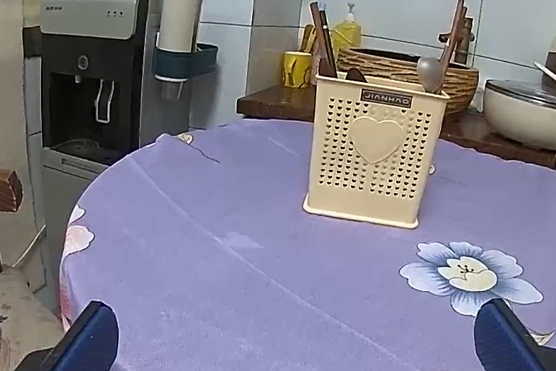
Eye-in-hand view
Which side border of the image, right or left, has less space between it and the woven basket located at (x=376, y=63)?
right

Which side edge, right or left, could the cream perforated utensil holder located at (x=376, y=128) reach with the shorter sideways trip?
right

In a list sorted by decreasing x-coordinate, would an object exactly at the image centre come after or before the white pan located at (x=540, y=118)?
after

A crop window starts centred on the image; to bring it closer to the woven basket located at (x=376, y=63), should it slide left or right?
right

